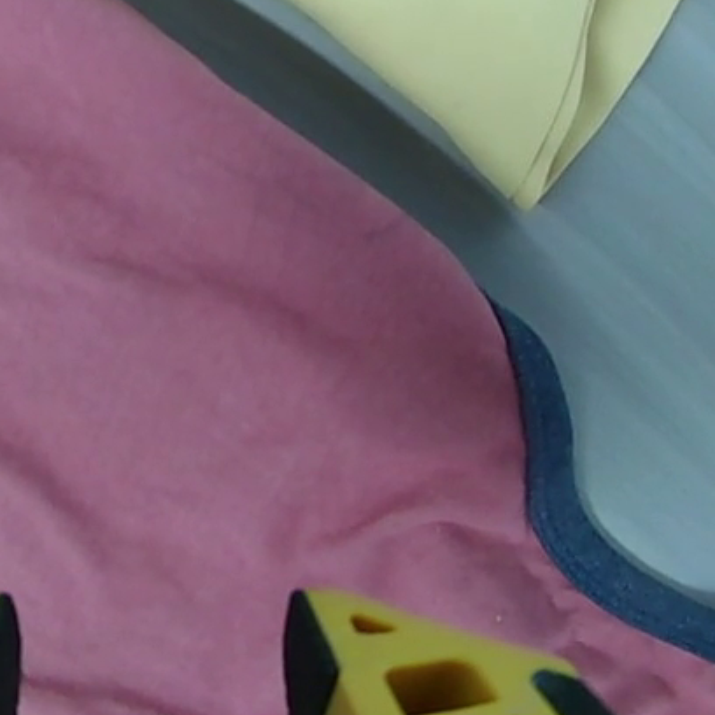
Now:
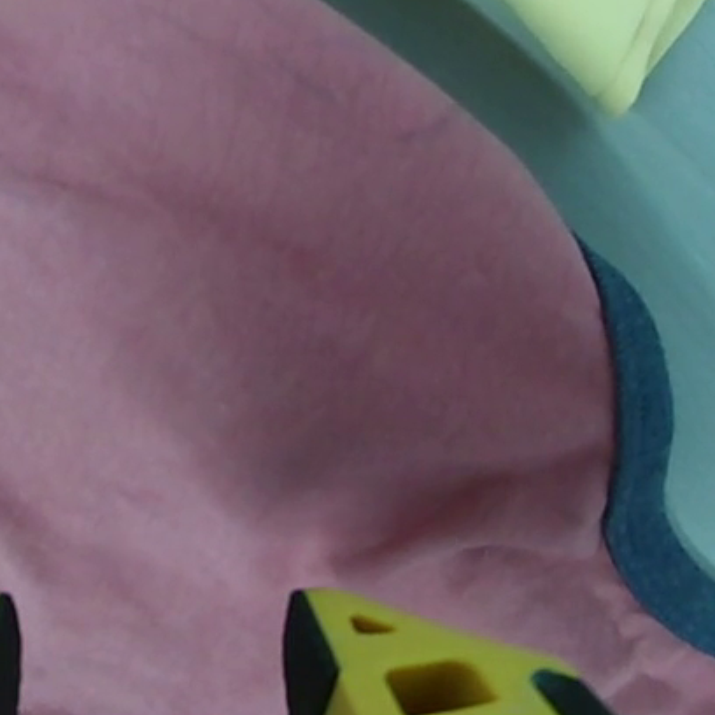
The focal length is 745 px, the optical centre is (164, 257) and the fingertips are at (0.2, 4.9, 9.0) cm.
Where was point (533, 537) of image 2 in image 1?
[471, 516]
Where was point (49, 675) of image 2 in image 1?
[101, 649]
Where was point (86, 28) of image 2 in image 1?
[149, 157]
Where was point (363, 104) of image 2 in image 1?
[340, 214]
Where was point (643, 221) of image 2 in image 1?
[553, 289]
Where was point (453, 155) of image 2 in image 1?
[401, 245]
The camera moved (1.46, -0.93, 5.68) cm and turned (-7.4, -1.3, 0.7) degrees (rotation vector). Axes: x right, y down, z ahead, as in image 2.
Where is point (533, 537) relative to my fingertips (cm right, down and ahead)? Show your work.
In image 1: (471, 516)
Lens distortion: small
With the camera's turn undone = (471, 516) rotated by (7.4, 1.3, -0.7) degrees = (482, 410)
Parallax in y = 410 - 537 = -127 px
Pixels from centre = 410 - 257 = 153 px
Depth = (focal length · move down - pixels from centre · move ahead) / parallax = (745 · (-0.93) - 153 · 5.68) / (-127) = (-692.85 - 869.04) / (-127) = -1561.89 / (-127) = 12.3 cm
Right of the camera ≈ 7.2 cm
Down from the camera ≈ 5.5 cm
Offset = (right, down, depth) - fingertips = (7.2, 5.5, 12.3) - (0.2, 4.9, 9.0) = (7.0, 0.6, 3.3) cm
Between the fingers? no
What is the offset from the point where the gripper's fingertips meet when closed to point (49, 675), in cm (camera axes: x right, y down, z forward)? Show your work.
In image 1: (101, 649)
Lens distortion: small
With the camera's turn undone = (101, 649) rotated by (7.4, 1.3, -0.7) degrees = (125, 533)
Parallax in y = 533 - 675 = -142 px
Pixels from centre = 533 - 257 = 276 px
Depth = (focal length · move down - pixels from centre · move ahead) / parallax = (745 · (-0.93) - 276 · 5.68) / (-142) = (-692.85 - 1567.68) / (-142) = -2260.53 / (-142) = 15.9 cm
Right of the camera ≈ -2.8 cm
Down from the camera ≈ 10.3 cm
Offset = (right, down, depth) - fingertips = (-2.8, 10.3, 15.9) - (0.2, 4.9, 9.0) = (-3.0, 5.4, 6.9) cm
Between the fingers? no
